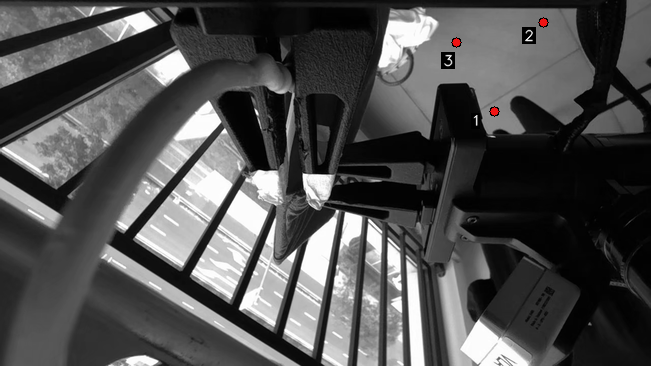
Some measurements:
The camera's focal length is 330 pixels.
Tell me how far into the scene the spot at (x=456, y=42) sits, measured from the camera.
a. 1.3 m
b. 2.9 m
a
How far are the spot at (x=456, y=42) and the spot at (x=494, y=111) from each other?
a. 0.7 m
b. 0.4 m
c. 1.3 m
b
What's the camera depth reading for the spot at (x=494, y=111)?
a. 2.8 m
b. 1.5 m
b
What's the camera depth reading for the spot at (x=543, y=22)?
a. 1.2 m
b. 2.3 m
a
